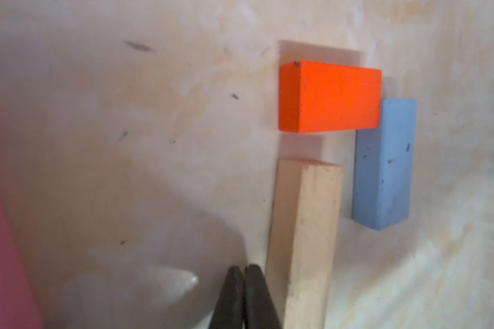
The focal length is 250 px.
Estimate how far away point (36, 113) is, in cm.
6.1
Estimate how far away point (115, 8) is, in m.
0.068
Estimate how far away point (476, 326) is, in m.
0.262
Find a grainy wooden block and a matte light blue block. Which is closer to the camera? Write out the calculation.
Grainy wooden block: pixel (308, 183), depth ≈ 9.3 cm
Matte light blue block: pixel (384, 144), depth ≈ 11.6 cm
Depths: 9.3 < 11.6
Closer: grainy wooden block
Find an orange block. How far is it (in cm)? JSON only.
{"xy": [330, 97], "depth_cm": 9.6}
